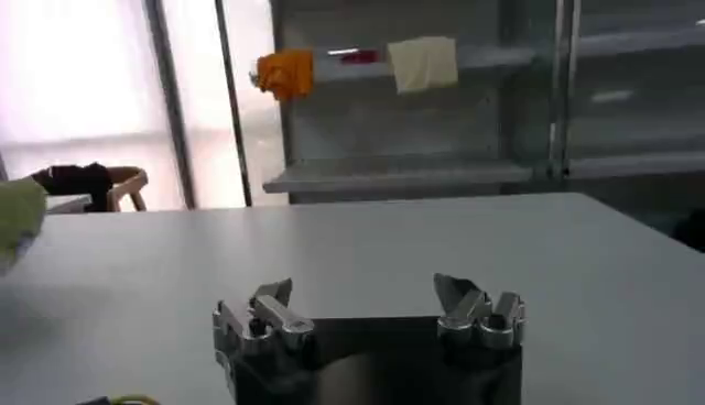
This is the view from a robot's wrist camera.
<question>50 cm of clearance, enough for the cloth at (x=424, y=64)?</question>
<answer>Yes</answer>
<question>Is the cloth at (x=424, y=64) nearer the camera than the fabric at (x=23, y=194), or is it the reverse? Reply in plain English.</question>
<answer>Looks like the fabric.</answer>
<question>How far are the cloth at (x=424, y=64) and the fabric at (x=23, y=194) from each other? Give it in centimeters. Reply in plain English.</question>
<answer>Roughly 100.9 cm.</answer>
